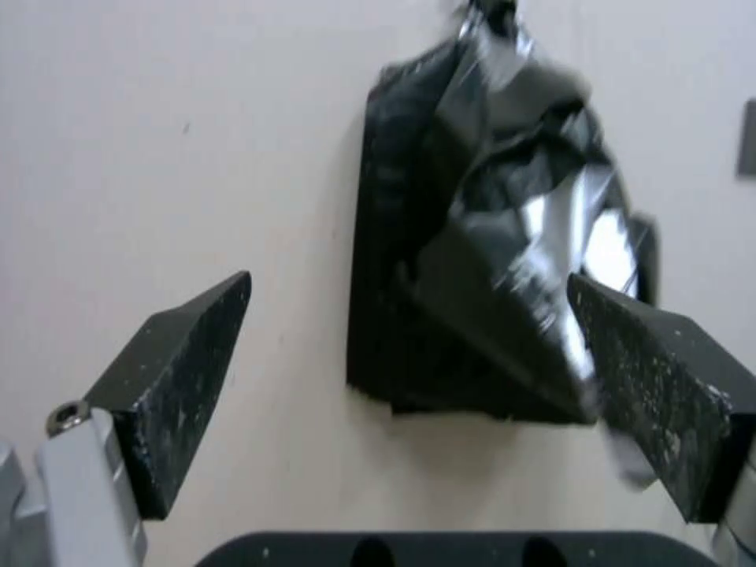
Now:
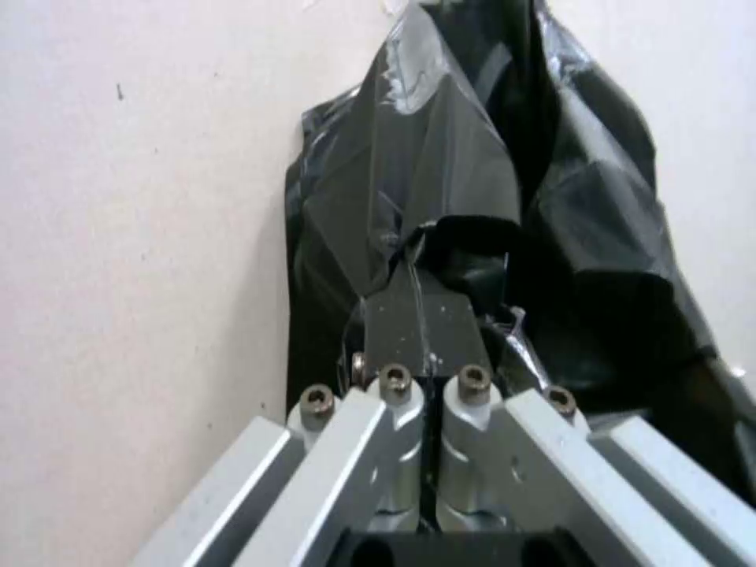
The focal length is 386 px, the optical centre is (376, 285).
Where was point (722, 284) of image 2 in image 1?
[687, 274]
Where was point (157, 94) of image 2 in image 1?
[323, 23]
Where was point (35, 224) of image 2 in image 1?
[263, 65]
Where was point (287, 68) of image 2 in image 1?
[382, 26]
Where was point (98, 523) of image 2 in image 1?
[252, 229]
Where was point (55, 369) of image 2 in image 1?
[254, 136]
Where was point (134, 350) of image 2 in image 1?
[288, 141]
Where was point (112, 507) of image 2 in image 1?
[259, 223]
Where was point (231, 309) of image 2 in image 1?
[335, 139]
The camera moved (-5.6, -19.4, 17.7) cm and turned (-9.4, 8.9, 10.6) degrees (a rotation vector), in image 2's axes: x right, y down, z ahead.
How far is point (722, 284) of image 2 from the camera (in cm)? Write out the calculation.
Same point in image 1: (687, 274)
Lens distortion: small
Without the rotation = (687, 274) rotated by (9.4, -8.9, -10.6) degrees = (594, 166)
Disparity in x = 594 − 722 = -128 px
Pixels from centre = 594 − 376 = 218 px
Depth = (focal length × move right − pixels from centre × move ahead) / disparity = (386 × (-5.6) − 218 × 17.7) / (-128) = (-2161.6 − 3858.6) / (-128) = -6020.2 / (-128) = 47.0 cm
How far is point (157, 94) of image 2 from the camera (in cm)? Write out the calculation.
Same point in image 1: (323, 23)
Lens distortion: small, but non-square pixels can throw off triangulation
Depth by eye ≈ 20.1 cm
